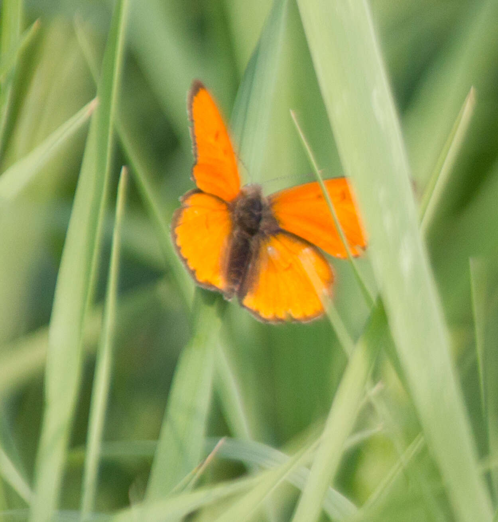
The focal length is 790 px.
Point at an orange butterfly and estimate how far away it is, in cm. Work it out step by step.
Pixel: (256, 229)
Edges: (187, 99), (323, 310)
Apparent span = √((323 - 187)² + (310 - 99)²) = 251 px
Physical span ≈ 3.9 cm
Distance = focal length · physical span / apparent span = 790 · 3.9 / 251 = 12.3 cm
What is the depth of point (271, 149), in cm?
12.2
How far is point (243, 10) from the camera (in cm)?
12.1
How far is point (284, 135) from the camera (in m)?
0.121
